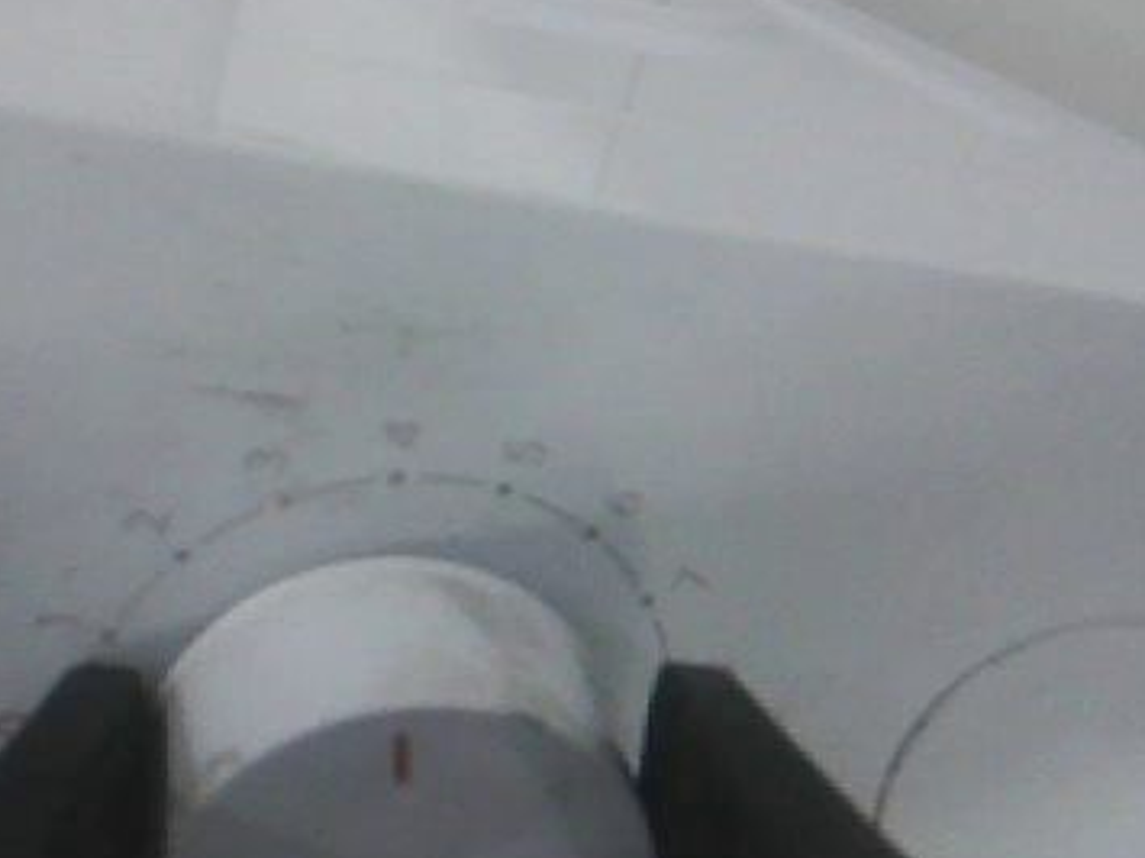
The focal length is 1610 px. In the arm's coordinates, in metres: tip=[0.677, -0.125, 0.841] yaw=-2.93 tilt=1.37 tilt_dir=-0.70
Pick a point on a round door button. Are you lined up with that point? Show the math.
Round door button: at (1062, 782)
Where the gripper would land if lowered straight down: (390, 802)
Offset right in the image ≈ 0.006 m
Offset up in the image ≈ 0.005 m
Image right, in the arm's axes = (cos(yaw), sin(yaw)) = (cos(-2.93), sin(-2.93)) = (-0.978, -0.210)
Image up, in the arm's axes = (-sin(yaw), cos(yaw)) = (0.210, -0.978)
Move = offset right * image right + offset up * image up = 0.006 * (-0.978, -0.210) + 0.005 * (0.210, -0.978) = (-0.005, -0.006) m
New position = tip + move = (0.677, -0.125) + (-0.005, -0.006) = (0.672, -0.131) m
Length of the move = sqrt((-0.005)^2 + (-0.006)^2) = 0.008 m
Lined up (within 0.02 m)? 0.008 < 0.02, so yes
